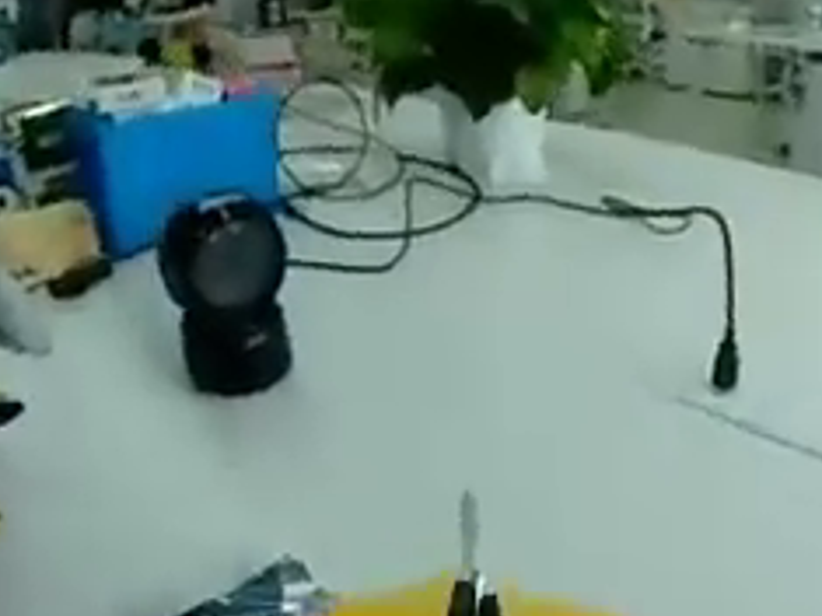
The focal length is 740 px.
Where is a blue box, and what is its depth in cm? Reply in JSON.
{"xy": [145, 162], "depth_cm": 72.9}
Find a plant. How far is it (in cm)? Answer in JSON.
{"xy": [487, 22], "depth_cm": 85.6}
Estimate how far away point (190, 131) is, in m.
0.758
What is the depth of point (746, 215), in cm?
83.7
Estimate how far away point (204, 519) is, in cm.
37.2
